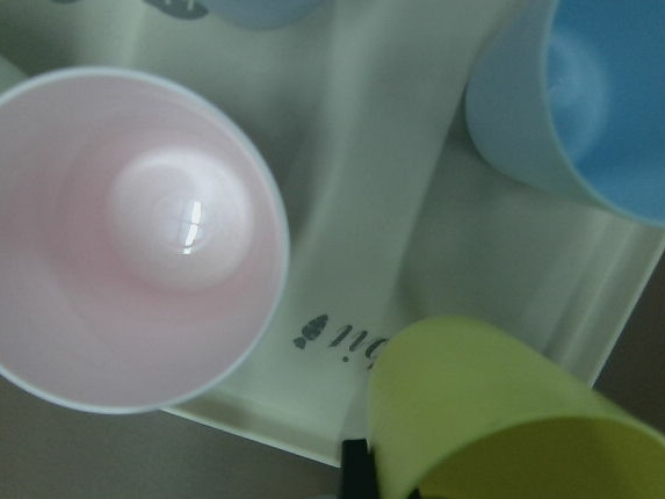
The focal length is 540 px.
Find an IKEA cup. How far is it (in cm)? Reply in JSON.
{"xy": [121, 225], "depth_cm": 19.2}
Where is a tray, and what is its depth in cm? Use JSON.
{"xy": [410, 231], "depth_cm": 20.7}
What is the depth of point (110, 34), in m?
0.18
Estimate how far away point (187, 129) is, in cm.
16.5
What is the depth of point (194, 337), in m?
0.16
